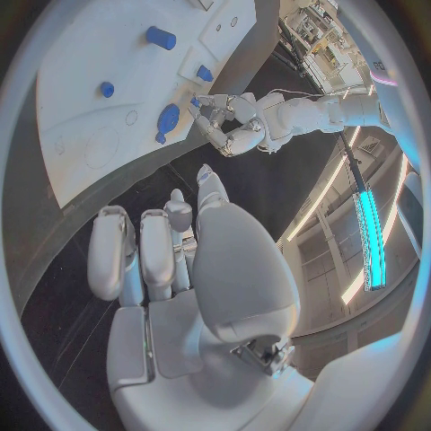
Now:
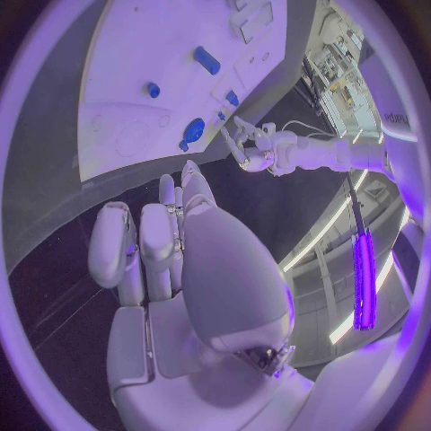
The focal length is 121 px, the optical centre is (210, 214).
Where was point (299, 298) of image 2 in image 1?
[306, 264]
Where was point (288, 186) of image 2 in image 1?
[281, 155]
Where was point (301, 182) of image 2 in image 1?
[293, 149]
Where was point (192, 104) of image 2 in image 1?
[159, 91]
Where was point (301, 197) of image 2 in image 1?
[295, 163]
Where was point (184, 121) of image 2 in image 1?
[155, 112]
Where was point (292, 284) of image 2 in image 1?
[297, 251]
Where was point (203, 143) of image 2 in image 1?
[182, 130]
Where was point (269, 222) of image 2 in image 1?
[267, 195]
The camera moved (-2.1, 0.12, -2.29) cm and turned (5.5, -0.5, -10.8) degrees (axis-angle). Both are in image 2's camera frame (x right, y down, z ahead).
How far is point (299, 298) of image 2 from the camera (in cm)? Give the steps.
Match in image 1: (306, 264)
Lens distortion: too large to triangulate
Depth ≈ 190.8 cm
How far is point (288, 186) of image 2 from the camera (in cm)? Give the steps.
Match in image 1: (281, 155)
Lens distortion: too large to triangulate
Depth ≈ 88.1 cm
